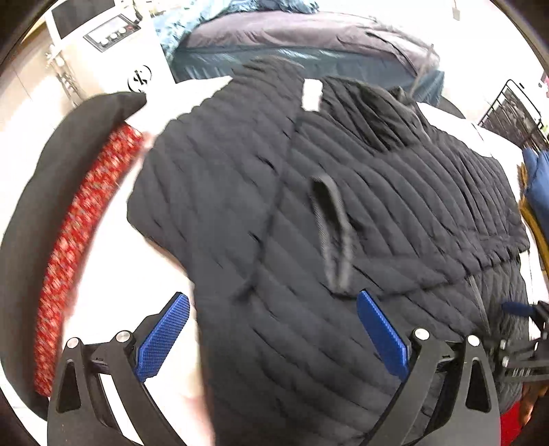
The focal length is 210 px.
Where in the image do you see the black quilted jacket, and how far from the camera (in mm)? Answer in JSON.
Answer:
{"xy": [343, 206], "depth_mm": 200}

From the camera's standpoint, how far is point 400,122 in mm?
217

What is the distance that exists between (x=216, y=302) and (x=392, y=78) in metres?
0.83

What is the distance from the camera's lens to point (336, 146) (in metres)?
0.24

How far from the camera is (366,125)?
23.6 centimetres

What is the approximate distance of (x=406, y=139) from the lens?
0.22 metres

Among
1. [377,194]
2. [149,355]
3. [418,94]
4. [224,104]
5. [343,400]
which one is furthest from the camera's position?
[418,94]

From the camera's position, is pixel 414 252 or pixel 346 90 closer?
pixel 414 252

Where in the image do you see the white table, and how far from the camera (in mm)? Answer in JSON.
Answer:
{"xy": [113, 274], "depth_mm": 193}

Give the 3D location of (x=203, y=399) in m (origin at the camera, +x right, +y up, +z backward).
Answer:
(-0.065, -0.157, -0.143)

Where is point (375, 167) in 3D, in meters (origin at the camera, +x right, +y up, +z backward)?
(0.114, 0.073, -0.208)

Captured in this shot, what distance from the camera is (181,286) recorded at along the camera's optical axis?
188 mm

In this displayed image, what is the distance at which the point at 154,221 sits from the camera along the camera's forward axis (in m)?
0.20

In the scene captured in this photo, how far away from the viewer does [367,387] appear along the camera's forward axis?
0.430 feet

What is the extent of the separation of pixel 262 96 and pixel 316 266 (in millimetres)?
247

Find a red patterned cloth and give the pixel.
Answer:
(78,240)

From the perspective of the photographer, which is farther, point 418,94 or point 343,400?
point 418,94

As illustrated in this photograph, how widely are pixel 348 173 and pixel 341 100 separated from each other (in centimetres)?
13.7

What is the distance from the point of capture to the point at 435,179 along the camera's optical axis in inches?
7.23

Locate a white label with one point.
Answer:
(311,94)

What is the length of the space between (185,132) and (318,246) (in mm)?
229
